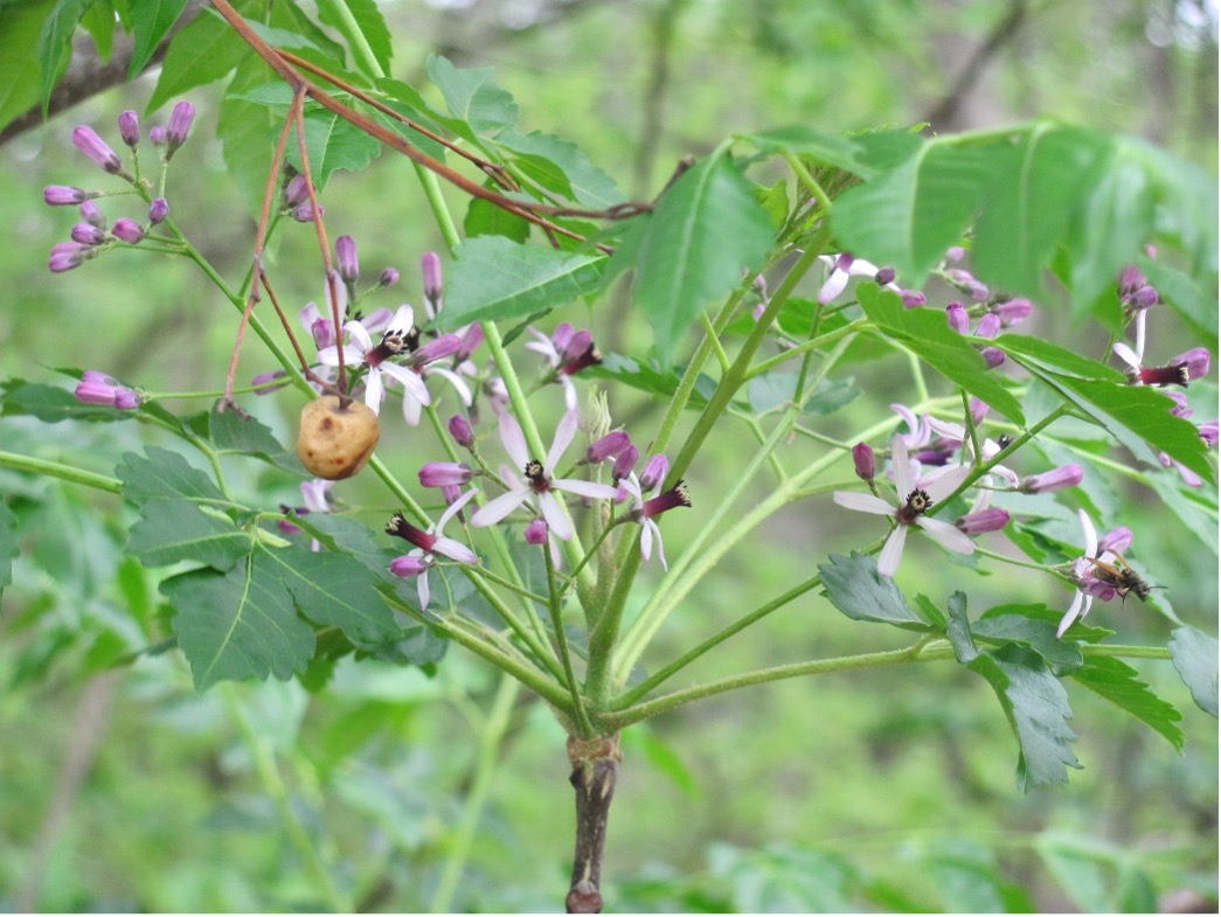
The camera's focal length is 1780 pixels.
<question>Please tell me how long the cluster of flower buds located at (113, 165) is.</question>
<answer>Roughly 3.8 cm.</answer>
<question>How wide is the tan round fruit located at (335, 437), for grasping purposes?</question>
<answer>Roughly 1.4 cm.</answer>
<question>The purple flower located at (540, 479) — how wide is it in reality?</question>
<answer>Roughly 2.2 cm.</answer>
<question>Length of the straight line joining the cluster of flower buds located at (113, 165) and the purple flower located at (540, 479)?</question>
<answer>Roughly 9.8 cm.</answer>
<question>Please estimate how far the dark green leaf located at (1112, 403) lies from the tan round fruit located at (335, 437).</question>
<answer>Roughly 12.6 cm.</answer>
